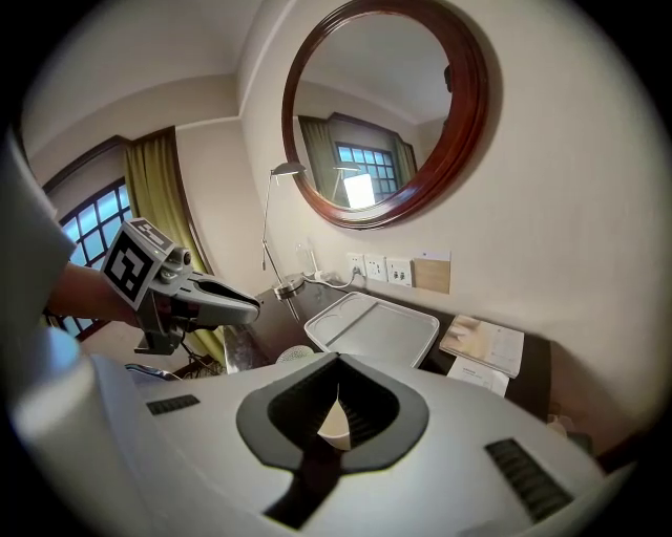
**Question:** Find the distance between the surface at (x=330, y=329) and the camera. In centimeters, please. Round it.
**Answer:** 43

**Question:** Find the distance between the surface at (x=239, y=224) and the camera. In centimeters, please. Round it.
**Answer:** 118

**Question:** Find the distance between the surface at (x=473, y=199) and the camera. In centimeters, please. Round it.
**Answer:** 25

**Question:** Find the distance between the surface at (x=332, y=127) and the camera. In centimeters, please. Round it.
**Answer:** 41

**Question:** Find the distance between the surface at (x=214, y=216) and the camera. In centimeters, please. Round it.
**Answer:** 104

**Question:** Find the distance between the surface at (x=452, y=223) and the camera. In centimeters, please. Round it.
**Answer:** 30

